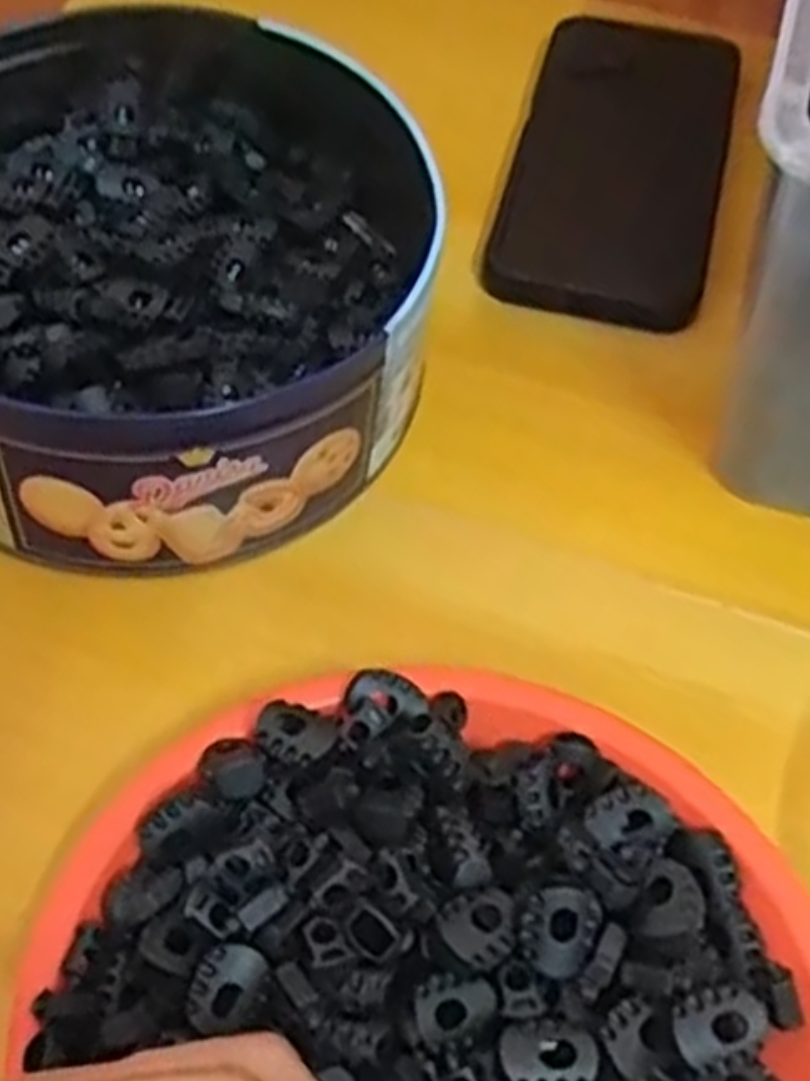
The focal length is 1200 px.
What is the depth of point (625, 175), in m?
0.48
